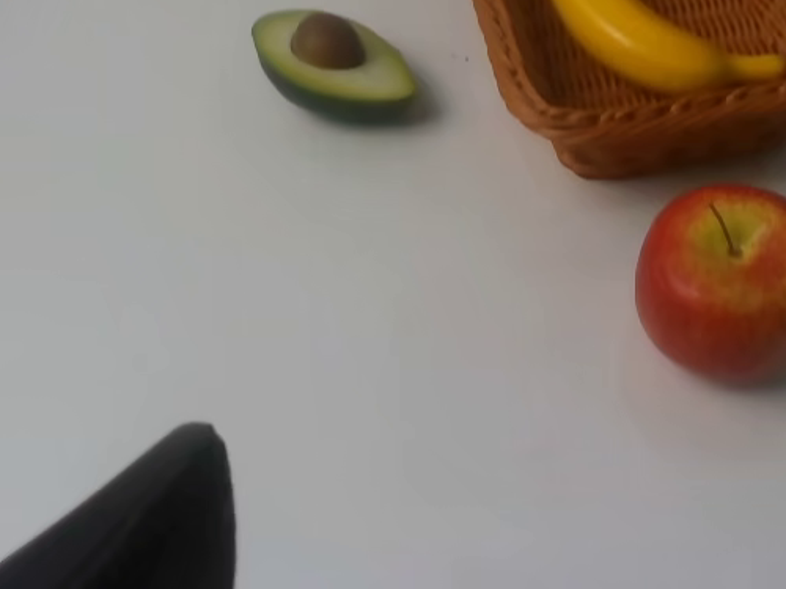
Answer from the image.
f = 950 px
Query: How far does the halved avocado at column 327, row 62 sit to either side of the jaws?
[1] right 0.10 m [2] left 0.10 m
Result: 2
Query: How far does the banana sit to either side of the jaws?
[1] left 0.06 m [2] right 0.06 m
Result: 2
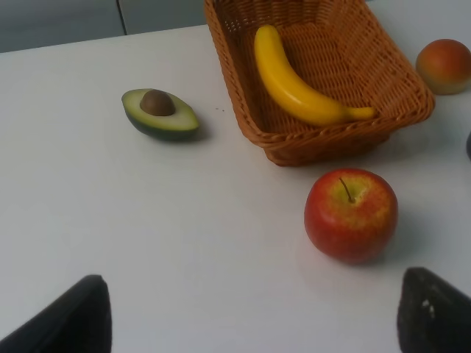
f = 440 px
Query: How far does the banana sit to either side of the jaws?
[1] right 0.08 m [2] left 0.08 m
Result: 1
Query: How far does the halved avocado at column 175, row 123 sit to either side of the jaws?
[1] right 0.07 m [2] left 0.07 m
Result: 2
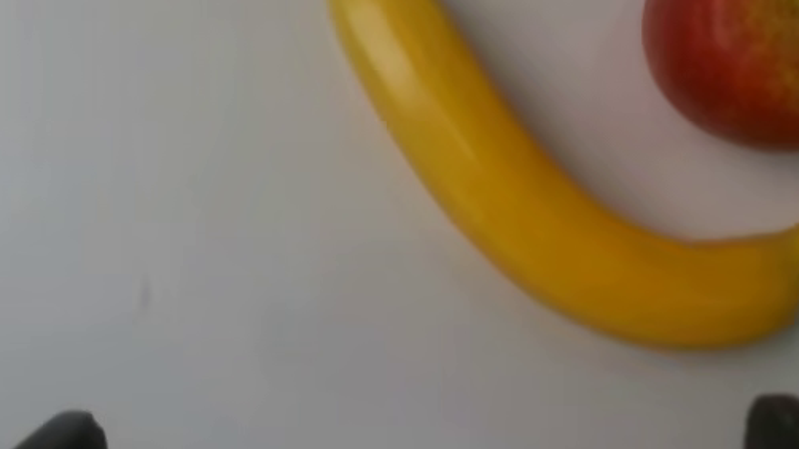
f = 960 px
Query: How far does the apple sit to either side of the jaws?
[1] right 0.10 m [2] left 0.10 m
Result: 1
Query: How far does the banana sit to either side of the jaws?
[1] left 0.07 m [2] right 0.07 m
Result: 2
